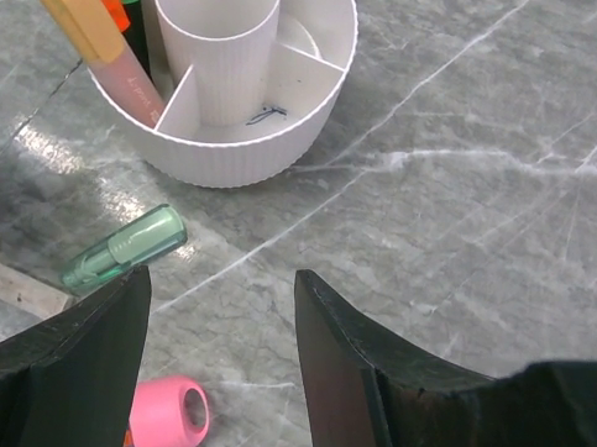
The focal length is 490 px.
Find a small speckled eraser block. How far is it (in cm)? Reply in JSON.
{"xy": [9, 284], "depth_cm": 30.6}
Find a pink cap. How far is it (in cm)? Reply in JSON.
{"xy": [162, 429], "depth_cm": 26.0}
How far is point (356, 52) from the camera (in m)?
0.363
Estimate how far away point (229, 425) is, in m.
0.298
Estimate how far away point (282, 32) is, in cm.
34.8
